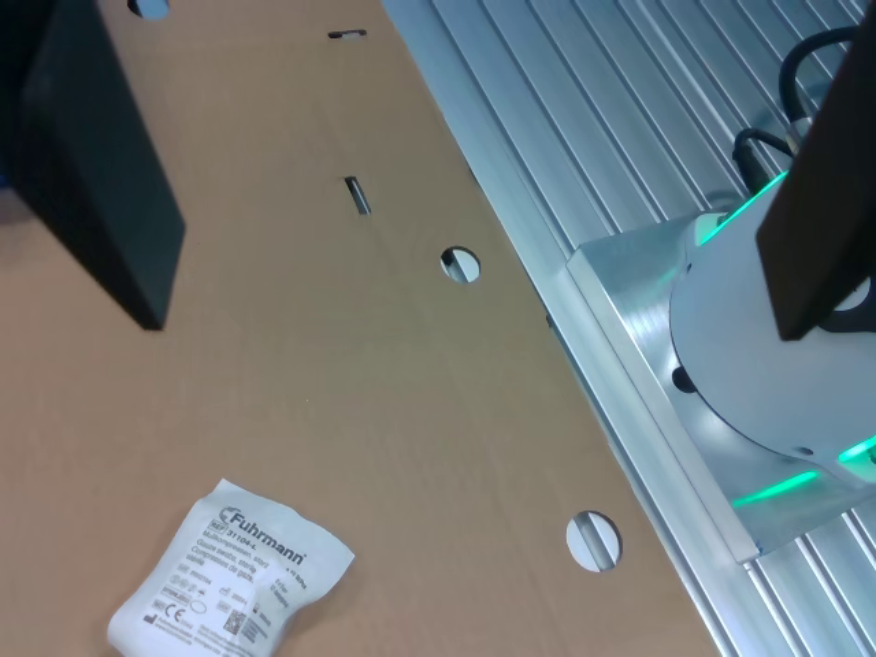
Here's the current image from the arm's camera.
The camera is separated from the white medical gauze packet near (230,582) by 0.346 m.
